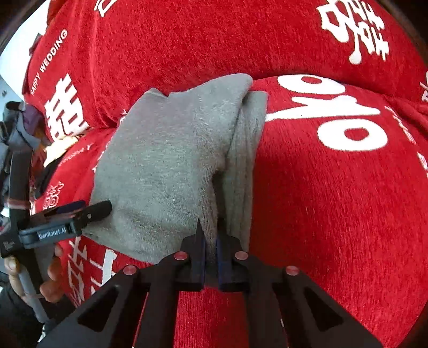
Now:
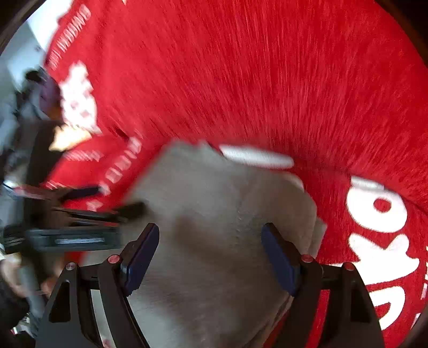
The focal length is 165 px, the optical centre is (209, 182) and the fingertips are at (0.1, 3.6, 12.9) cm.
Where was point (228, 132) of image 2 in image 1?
[186, 72]
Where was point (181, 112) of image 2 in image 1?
[155, 71]
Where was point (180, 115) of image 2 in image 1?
[154, 74]
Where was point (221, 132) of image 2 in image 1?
[182, 75]
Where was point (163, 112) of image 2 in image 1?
[143, 76]
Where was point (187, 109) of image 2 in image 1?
[159, 67]
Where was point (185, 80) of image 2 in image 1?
[155, 49]
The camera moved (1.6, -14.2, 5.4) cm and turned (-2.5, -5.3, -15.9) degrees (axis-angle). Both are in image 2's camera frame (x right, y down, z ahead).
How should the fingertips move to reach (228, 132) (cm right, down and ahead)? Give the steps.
Same point in image 1: (186, 72)
Lens distortion: too large to triangulate
Estimated depth ≈ 16.6 cm
Right of the camera ≈ 1.9 cm
Down from the camera ≈ -5.3 cm
Offset = (right, down, depth) − fingertips = (1.9, -5.3, 16.6) − (0.1, 3.6, 12.9) = (1.8, -8.9, 3.7) cm
Between the fingers? no
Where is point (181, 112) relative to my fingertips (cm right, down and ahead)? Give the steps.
Same point in image 1: (155, 71)
Lens distortion: too large to triangulate
Estimated depth ≈ 17.5 cm
Right of the camera ≈ -3.3 cm
Down from the camera ≈ -8.1 cm
Offset = (right, down, depth) − fingertips = (-3.3, -8.1, 17.5) − (0.1, 3.6, 12.9) = (-3.4, -11.7, 4.6) cm
Between the fingers? no
